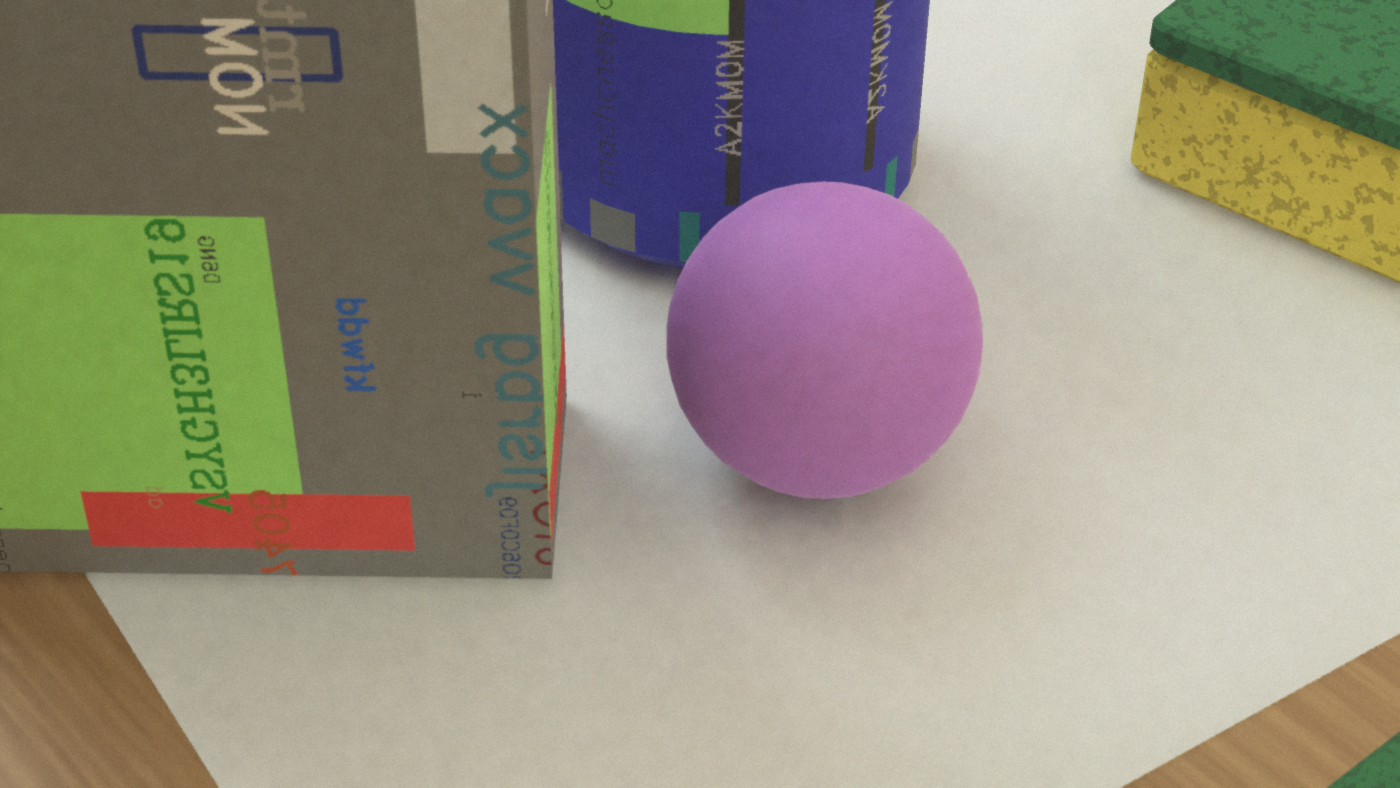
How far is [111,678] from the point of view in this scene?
313mm

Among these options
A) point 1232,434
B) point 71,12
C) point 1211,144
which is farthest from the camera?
point 1211,144

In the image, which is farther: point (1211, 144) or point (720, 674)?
point (1211, 144)

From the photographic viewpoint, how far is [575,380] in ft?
1.18

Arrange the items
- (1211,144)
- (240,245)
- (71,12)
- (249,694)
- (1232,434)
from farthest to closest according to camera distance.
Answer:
(1211,144) > (1232,434) > (249,694) > (240,245) > (71,12)

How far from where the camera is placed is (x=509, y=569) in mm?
325

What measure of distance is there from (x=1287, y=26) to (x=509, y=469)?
0.16 metres

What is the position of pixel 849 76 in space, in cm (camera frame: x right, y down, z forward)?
(2.3, -4.9, 35.8)

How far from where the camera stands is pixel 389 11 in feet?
0.87

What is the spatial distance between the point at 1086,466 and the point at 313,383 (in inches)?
4.63

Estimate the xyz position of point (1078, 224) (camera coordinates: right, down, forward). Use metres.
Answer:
(0.064, -0.029, 0.392)

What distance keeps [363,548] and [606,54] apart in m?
0.09

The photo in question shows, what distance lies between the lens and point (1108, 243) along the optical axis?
0.39 meters

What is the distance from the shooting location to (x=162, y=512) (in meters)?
0.32

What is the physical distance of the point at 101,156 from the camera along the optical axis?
28.0 centimetres

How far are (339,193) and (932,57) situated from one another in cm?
17.7

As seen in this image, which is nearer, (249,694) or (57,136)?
(57,136)

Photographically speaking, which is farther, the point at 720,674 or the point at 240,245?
the point at 720,674

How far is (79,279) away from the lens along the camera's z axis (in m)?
0.29

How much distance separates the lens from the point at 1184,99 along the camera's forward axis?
387 millimetres

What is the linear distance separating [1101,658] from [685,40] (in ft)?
0.36

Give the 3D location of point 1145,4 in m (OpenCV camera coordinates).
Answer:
(0.086, -0.075, 0.446)
